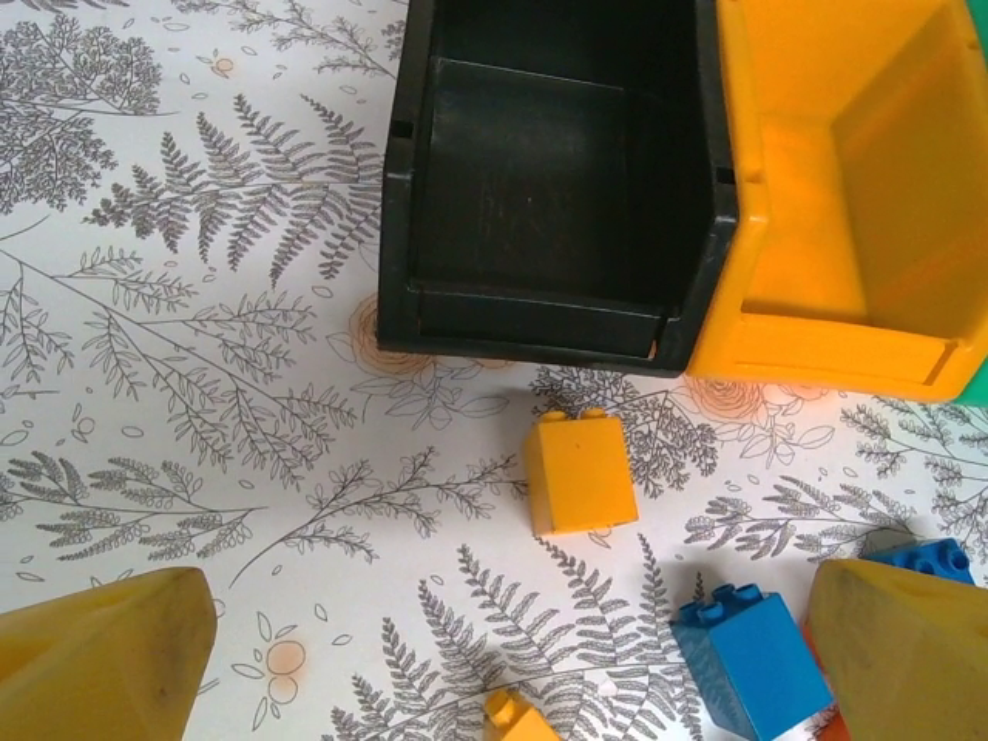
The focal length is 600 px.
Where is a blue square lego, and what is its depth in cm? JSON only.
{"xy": [746, 652], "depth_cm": 20.3}
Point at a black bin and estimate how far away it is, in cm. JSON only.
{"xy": [561, 215], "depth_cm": 28.3}
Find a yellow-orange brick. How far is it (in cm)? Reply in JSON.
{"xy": [581, 490], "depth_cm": 21.3}
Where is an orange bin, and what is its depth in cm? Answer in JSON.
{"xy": [852, 289], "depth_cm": 29.5}
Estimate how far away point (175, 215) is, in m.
0.256
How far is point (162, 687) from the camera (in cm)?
8.2
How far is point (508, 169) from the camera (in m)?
0.288
